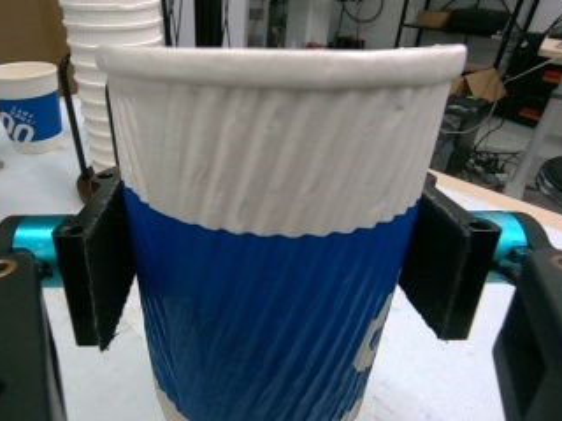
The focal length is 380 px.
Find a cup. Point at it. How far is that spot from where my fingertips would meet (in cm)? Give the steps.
Where the fingertips would meet: at (258, 231), depth: about 11.2 cm
Cup: at (21, 83), depth: about 40.2 cm
Forward = object depth - fingertip depth = 40.2 - 11.2 = 29.0 cm
Right of the fingertips: about -22.8 cm
Down from the fingertips: about -14.1 cm
Total distance = sqrt(forward^2 + right^2 + down^2) = sqrt(29.0^2 + (-22.8)^2 + (-14.1)^2) = 39.5 cm
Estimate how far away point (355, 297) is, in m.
0.07
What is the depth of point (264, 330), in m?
0.07
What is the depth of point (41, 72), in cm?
44.7
